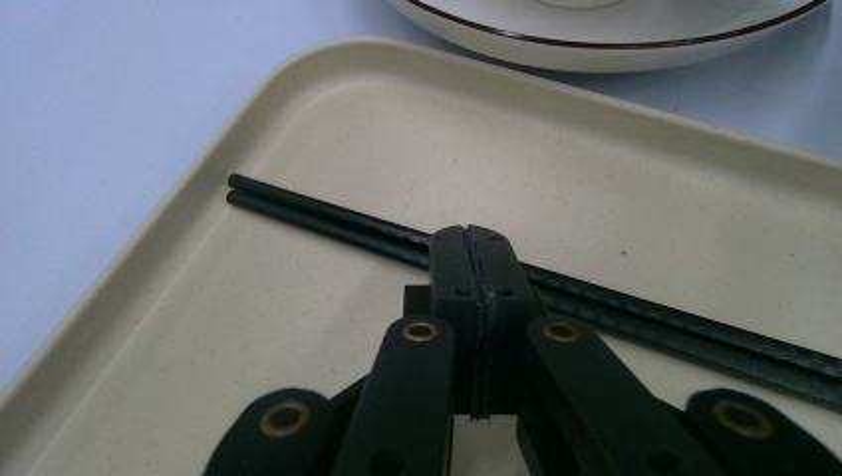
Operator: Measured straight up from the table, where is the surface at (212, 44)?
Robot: 0 millimeters
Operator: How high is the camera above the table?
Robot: 111 millimeters
